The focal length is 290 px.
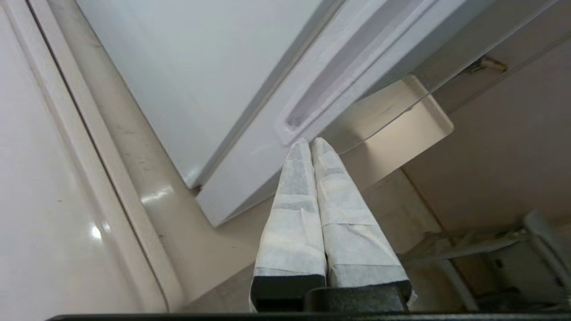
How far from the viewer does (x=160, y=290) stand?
0.27 meters

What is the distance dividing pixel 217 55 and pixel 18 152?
0.742 feet

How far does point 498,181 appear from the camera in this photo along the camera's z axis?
1.73m

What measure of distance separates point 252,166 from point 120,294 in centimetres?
16.9

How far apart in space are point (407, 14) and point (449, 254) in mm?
1633

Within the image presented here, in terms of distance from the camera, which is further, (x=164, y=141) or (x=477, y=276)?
(x=477, y=276)

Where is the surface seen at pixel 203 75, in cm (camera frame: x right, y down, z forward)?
(-6.7, -7.2, 23.3)

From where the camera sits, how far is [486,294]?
164.9 centimetres

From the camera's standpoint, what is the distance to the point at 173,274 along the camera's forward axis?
27.9 centimetres

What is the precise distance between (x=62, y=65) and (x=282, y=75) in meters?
0.29

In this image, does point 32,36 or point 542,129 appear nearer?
point 32,36

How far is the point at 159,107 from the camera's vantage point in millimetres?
305

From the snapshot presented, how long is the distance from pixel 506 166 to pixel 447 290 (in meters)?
0.83

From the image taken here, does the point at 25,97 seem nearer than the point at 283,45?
No

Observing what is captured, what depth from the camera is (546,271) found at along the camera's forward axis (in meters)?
1.29

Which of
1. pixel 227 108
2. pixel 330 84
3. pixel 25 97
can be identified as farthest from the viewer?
pixel 25 97

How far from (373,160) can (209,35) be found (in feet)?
1.49

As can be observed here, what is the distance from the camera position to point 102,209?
0.880ft

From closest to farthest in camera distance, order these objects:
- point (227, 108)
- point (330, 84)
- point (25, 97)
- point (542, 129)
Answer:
point (330, 84) → point (227, 108) → point (25, 97) → point (542, 129)

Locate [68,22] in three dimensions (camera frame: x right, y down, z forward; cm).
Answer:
(-28.0, -18.3, 37.2)

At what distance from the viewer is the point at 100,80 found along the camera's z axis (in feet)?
1.17

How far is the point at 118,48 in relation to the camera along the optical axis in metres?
0.33

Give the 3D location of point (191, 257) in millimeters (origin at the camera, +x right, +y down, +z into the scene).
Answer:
(-104, 100, 316)
